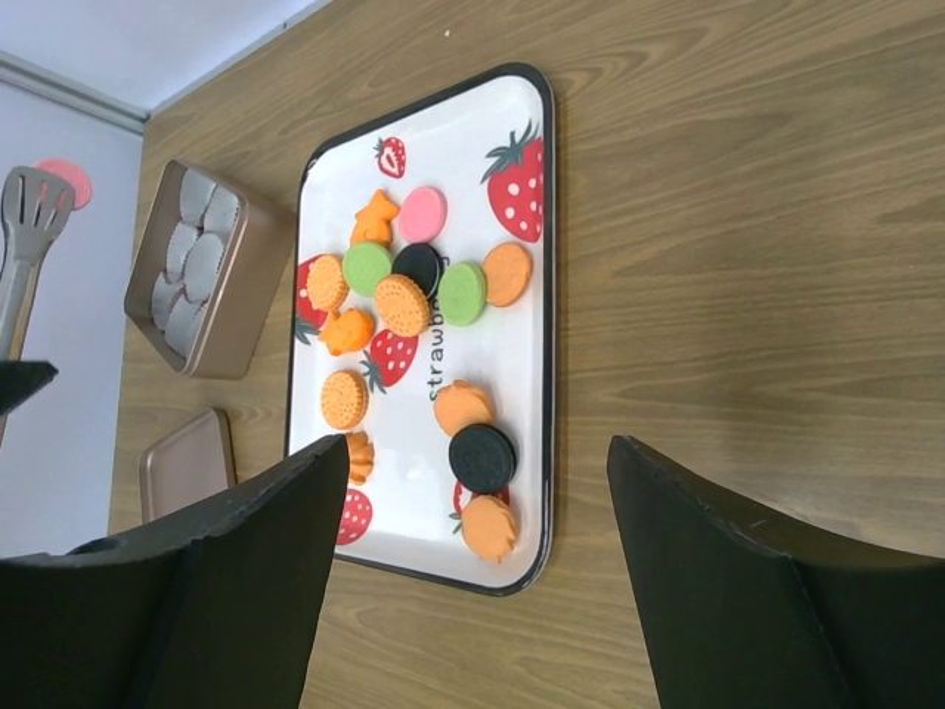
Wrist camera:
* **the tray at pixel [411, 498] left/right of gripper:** Left
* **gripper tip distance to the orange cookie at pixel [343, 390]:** 33.7 cm
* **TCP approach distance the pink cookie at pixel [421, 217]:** 28.0 cm
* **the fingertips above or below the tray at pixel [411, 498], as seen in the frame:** Above
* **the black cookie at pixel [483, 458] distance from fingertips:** 22.3 cm
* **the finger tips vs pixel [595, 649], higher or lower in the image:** Higher
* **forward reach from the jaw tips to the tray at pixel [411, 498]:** 10.8 cm
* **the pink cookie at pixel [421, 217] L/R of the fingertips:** Left
